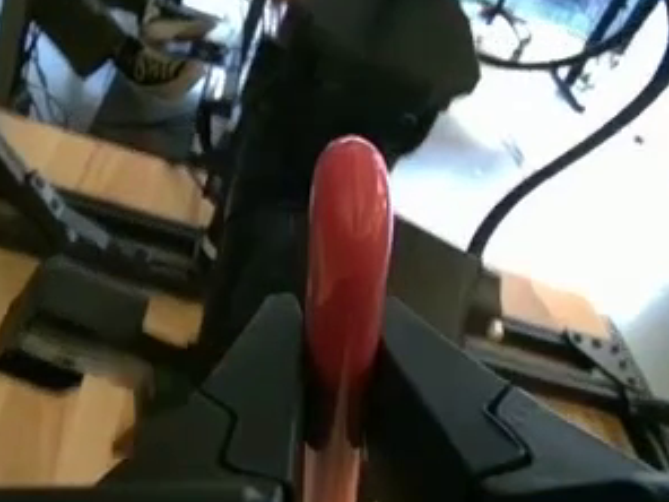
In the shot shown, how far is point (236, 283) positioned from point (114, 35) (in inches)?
66.98

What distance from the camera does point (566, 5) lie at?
4.266 meters

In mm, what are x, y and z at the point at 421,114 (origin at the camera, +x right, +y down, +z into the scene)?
(28, -45, 241)

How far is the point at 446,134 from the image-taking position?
3304 mm

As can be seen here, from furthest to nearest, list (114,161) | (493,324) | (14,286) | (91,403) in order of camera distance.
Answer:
(114,161) > (14,286) > (91,403) > (493,324)

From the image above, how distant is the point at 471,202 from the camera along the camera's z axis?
286.3 centimetres

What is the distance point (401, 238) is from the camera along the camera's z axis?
0.688 ft

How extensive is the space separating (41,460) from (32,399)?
0.043 metres

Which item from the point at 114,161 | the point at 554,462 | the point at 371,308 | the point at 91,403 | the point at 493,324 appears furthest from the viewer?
the point at 114,161

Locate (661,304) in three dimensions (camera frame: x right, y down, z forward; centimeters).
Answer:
(118.1, 18.9, 279.8)

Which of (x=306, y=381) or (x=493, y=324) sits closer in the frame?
(x=306, y=381)

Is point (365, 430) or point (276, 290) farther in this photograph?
point (276, 290)

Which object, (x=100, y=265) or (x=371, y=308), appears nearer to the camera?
(x=371, y=308)

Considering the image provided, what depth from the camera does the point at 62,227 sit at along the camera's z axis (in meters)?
0.518

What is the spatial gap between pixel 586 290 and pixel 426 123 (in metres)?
2.588

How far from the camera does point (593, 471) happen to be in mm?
62

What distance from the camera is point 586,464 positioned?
0.064 m

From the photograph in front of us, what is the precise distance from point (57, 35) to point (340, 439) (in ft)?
6.157

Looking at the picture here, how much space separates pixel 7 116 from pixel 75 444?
35.7cm

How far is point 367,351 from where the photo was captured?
0.089m

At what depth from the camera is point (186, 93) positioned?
2.059m

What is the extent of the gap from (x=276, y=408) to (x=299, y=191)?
0.201 m

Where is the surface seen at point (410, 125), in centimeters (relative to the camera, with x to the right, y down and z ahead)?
(2.4, -4.2, 24.4)
